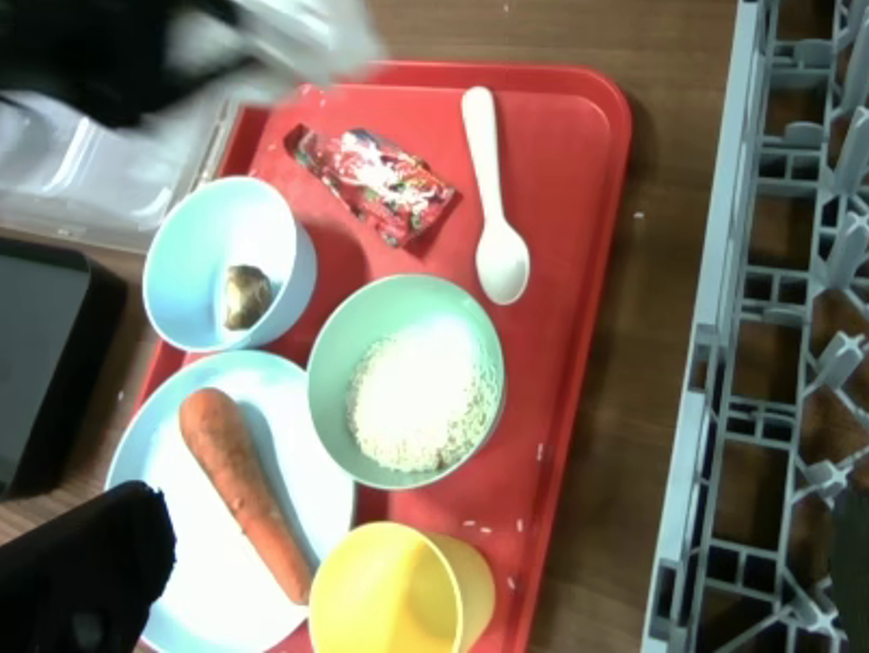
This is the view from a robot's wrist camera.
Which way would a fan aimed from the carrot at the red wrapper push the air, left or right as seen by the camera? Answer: right
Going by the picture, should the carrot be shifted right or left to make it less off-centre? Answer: right
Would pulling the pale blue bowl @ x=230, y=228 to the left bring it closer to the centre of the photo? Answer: no
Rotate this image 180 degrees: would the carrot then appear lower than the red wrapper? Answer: no
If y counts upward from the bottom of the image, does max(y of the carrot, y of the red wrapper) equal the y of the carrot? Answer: no
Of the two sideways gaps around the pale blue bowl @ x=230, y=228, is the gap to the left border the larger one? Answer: no
